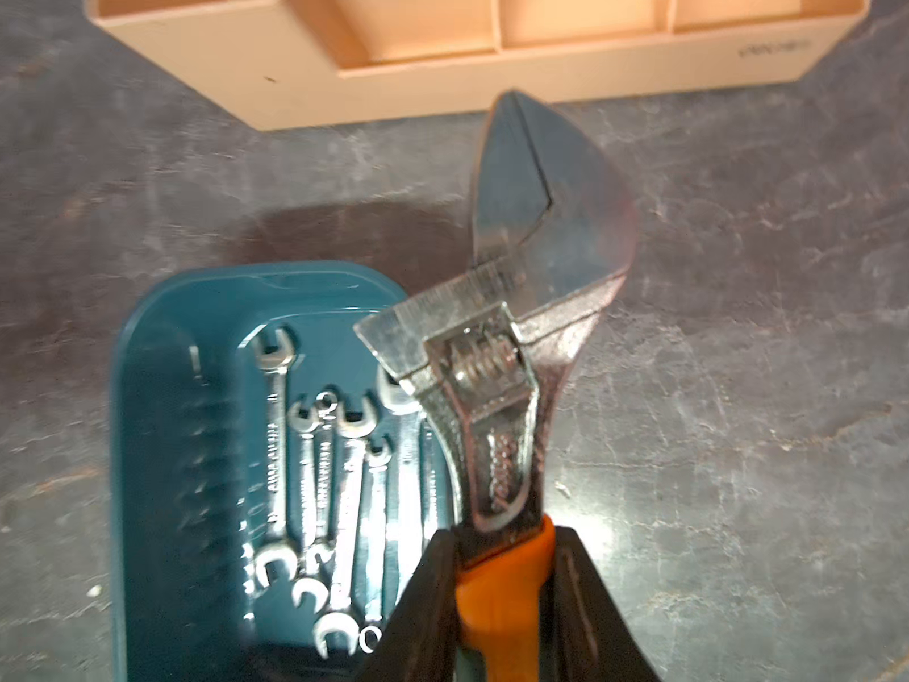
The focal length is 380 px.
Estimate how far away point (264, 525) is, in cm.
24.4
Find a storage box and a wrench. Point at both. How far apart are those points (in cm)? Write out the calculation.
Storage box: pixel (294, 62), depth ≈ 18.8 cm
Wrench: pixel (275, 552), depth ≈ 24.1 cm
Offset across the image ≈ 25.6 cm
Depth offset = 24.1 − 18.8 = 5.3 cm
Straight-line distance = √(offset across the image² + depth offset²) = √(25.6² + 5.3²) = 26.1 cm
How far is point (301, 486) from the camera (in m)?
0.244
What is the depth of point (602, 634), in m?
0.061
